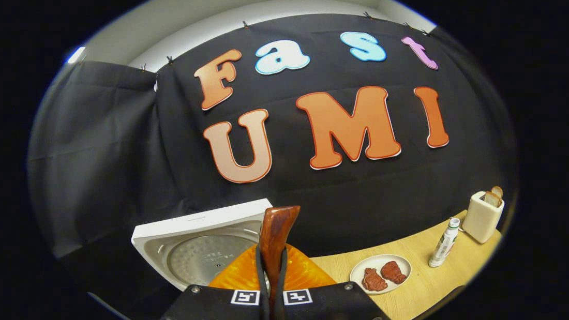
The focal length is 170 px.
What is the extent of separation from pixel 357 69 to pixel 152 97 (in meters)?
1.194

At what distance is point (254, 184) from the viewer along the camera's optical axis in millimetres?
655

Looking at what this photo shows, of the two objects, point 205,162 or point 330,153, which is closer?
point 330,153

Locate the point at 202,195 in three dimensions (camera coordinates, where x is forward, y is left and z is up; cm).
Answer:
(74.0, 41.2, -20.1)

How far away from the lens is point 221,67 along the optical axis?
652 millimetres

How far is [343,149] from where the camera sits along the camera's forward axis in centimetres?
56.4

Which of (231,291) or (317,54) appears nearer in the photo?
(231,291)

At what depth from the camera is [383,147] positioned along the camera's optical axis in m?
0.526

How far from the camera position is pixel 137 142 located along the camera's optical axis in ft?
2.016

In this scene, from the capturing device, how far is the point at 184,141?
743 millimetres

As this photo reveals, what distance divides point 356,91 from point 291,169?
0.425 m

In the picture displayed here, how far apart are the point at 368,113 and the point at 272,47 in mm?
533

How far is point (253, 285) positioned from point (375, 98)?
67.1 cm

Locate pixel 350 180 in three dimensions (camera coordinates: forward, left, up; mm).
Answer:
(565, -244, -82)

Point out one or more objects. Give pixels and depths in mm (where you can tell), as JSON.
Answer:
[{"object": "lid", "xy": [195, 242]}, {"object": "plate", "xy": [404, 262]}, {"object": "wooden spoon", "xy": [276, 235], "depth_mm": 107}]

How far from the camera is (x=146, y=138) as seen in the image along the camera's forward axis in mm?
684

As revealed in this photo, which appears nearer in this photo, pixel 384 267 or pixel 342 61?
pixel 384 267

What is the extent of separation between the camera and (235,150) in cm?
66.3
